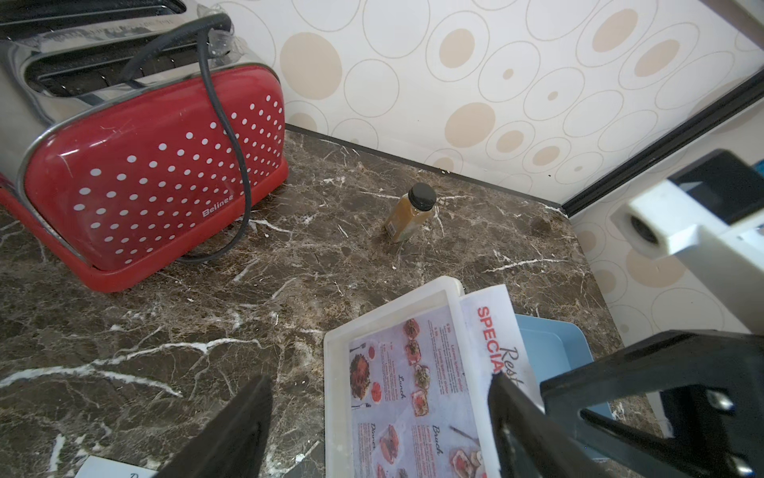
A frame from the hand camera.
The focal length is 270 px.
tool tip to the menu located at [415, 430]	5.7 inches
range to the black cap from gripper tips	13.2 inches
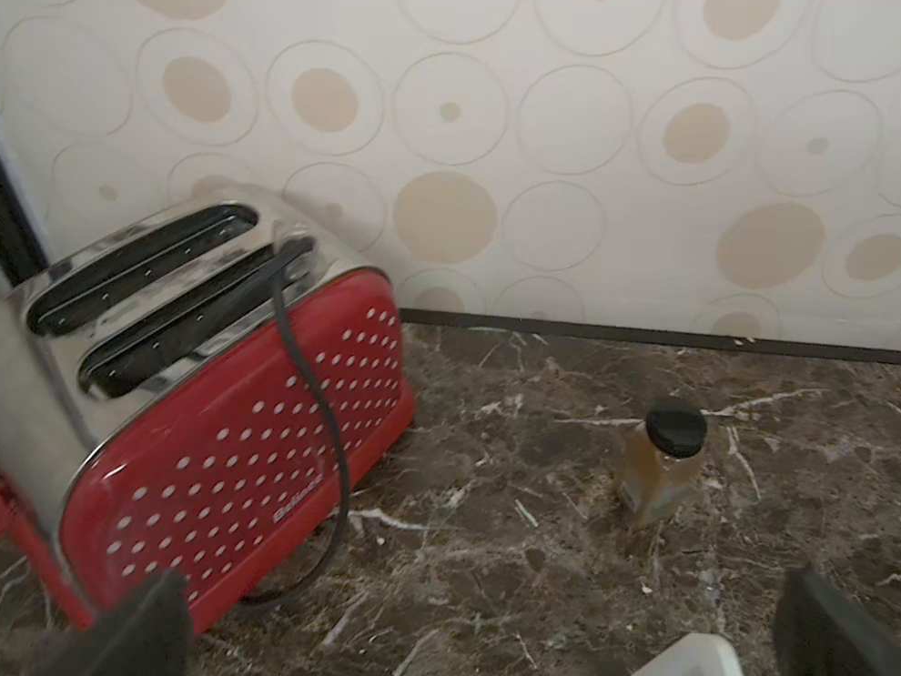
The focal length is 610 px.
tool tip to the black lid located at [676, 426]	15.1 inches
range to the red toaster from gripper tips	11.4 inches
